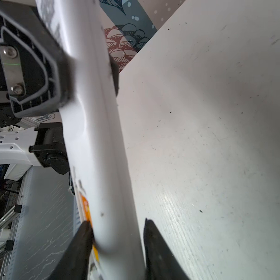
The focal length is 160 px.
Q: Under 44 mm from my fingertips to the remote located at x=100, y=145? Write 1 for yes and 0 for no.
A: 0
